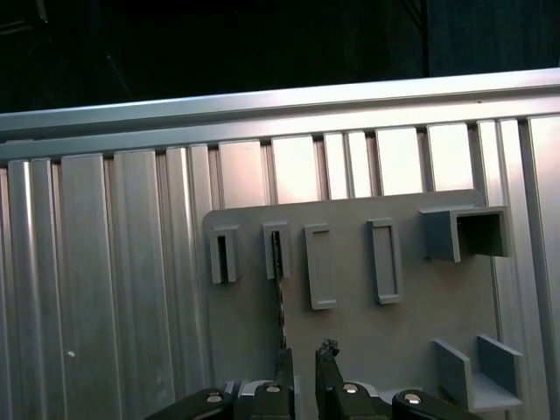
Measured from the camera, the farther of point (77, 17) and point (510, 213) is point (77, 17).
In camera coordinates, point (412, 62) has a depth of 110cm.
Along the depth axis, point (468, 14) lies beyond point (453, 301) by 87cm.
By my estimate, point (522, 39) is 112cm from the camera.
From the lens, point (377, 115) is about 26cm away.
